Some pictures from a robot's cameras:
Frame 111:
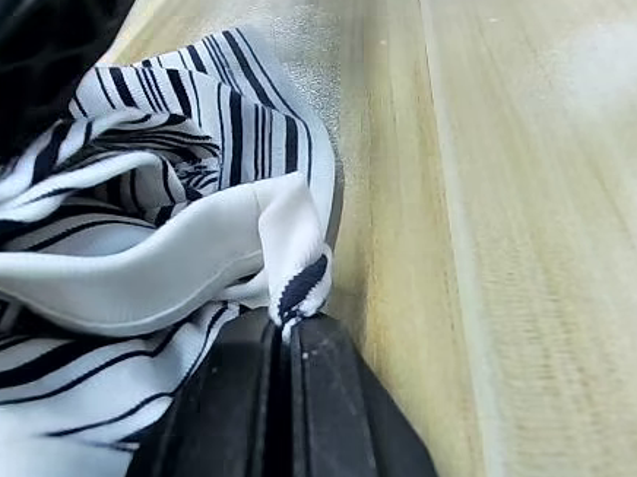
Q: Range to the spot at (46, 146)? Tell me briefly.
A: Close to 90 mm.
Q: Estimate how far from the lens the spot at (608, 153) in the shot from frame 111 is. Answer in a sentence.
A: The camera is 130 mm from the spot at (608, 153) in the shot from frame 111.
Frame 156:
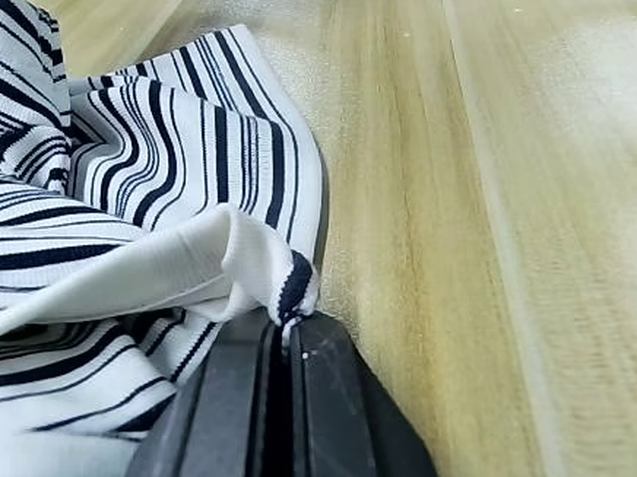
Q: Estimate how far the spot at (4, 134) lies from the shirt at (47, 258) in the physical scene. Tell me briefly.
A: Just about 76 mm.
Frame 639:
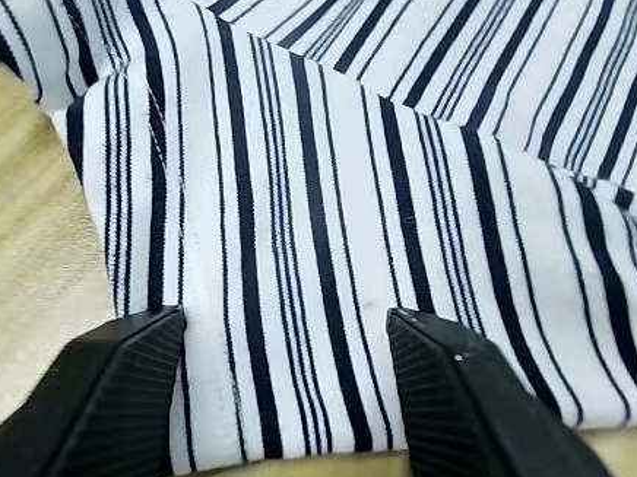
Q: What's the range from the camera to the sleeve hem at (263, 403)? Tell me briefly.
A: 92 mm.
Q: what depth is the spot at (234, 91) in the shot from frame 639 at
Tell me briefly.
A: 123 mm.
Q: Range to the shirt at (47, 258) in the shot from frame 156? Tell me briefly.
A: 92 mm from the camera.
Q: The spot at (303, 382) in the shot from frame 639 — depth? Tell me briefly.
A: About 95 mm.
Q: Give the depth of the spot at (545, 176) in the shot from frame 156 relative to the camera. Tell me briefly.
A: Approximately 133 mm.
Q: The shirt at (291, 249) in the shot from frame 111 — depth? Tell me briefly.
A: Estimated at 89 mm.
